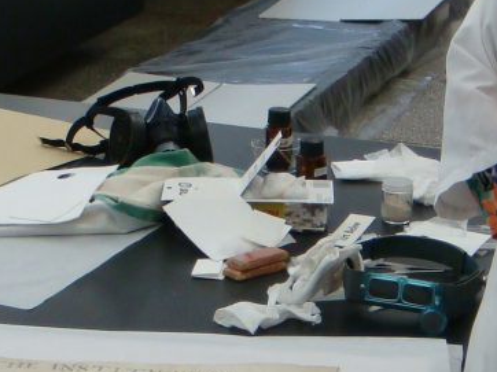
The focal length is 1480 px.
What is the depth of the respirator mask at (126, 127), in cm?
196.9
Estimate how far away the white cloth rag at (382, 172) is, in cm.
195.2
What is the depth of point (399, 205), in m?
1.799
